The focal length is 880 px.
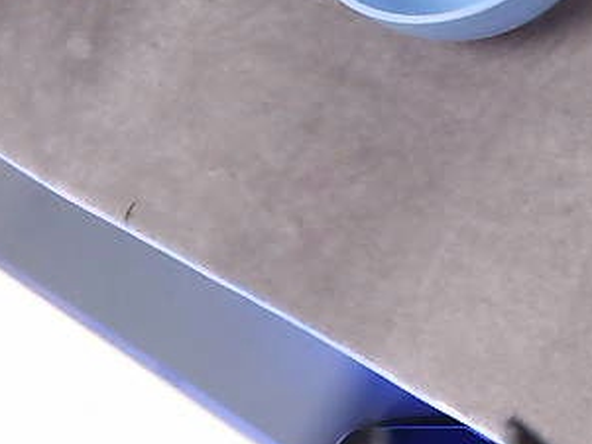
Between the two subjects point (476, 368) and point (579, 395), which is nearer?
point (579, 395)

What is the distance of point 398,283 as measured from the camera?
36.4cm

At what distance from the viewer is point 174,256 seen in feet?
1.41

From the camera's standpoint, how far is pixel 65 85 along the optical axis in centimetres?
49.8

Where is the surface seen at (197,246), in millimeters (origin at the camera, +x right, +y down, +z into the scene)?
(-45, 12, 424)

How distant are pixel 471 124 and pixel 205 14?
162 millimetres

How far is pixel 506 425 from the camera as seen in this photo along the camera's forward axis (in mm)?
321

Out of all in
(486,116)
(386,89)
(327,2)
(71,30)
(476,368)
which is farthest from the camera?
(71,30)

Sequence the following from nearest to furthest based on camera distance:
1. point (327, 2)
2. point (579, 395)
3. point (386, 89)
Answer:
point (579, 395) < point (386, 89) < point (327, 2)

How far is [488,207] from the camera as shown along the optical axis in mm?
353

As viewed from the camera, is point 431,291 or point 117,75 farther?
point 117,75

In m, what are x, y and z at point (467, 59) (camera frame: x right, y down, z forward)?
(0.073, -0.070, 0.378)

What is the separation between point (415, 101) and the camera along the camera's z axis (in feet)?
1.26

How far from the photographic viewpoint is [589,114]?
341 mm

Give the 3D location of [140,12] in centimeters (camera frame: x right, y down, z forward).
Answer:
(-7.8, -10.7, 48.5)

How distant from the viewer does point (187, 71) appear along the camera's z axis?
0.46 m

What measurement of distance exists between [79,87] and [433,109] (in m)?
0.20

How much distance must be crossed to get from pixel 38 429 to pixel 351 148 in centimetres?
20.4

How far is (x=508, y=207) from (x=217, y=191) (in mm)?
144

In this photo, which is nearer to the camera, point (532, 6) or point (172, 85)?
point (532, 6)

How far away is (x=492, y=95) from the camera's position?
366 millimetres

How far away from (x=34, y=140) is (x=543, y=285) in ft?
0.95

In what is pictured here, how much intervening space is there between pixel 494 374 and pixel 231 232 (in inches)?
5.70
